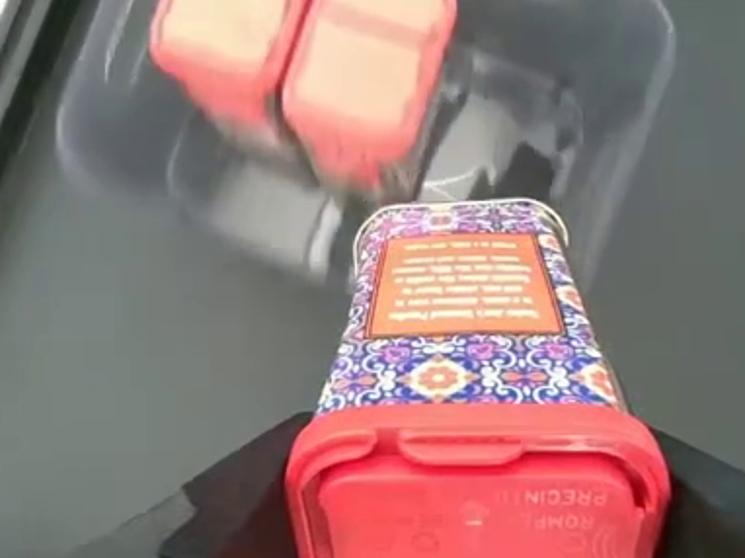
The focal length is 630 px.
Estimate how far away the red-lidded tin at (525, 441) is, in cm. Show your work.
True span ≈ 4.3 cm
Opposite edges: (297, 441), (654, 441)
Apparent span = 654 - 297 = 357 px
Distance from the camera = focal length * true span / apparent span = 630 * 4.3 / 357 = 7.6 cm
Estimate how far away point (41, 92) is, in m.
0.30
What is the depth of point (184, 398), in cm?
30.0
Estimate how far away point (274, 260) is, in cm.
30.1
